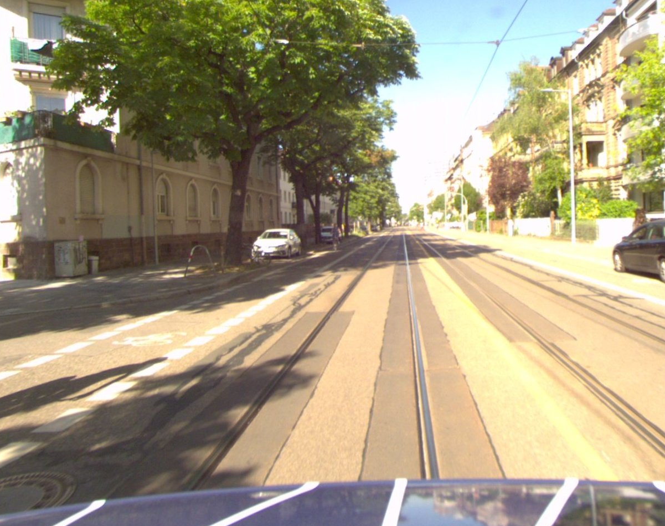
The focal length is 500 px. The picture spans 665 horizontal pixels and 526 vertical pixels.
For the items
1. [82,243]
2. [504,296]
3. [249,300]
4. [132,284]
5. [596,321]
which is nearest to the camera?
[596,321]

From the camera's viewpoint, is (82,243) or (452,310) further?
(82,243)

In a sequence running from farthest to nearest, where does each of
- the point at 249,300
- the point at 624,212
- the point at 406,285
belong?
1. the point at 624,212
2. the point at 406,285
3. the point at 249,300

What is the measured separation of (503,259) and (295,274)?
8730 mm

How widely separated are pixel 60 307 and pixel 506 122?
1329 inches

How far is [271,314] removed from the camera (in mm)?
10073

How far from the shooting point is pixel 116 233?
19402 mm

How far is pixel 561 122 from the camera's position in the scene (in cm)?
3690

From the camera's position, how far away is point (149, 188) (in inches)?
854

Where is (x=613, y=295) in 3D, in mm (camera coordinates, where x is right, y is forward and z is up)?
(6193, 10375, -721)

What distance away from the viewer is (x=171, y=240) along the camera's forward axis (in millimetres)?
23447

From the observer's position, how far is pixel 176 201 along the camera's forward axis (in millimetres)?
24099

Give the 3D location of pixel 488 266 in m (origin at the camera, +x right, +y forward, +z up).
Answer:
(5.82, 17.89, -0.12)

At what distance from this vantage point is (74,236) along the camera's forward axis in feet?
56.2

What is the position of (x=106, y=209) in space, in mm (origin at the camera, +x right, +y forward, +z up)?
(-7680, 18819, 1925)

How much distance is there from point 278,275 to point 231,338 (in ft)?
33.6

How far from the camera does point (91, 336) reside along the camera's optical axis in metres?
9.30

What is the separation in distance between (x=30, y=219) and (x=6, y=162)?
2134 millimetres

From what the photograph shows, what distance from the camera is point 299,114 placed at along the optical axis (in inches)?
596

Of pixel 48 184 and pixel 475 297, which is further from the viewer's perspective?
pixel 48 184

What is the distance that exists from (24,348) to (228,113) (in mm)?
14345

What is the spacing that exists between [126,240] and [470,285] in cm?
1313

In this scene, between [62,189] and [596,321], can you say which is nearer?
[596,321]
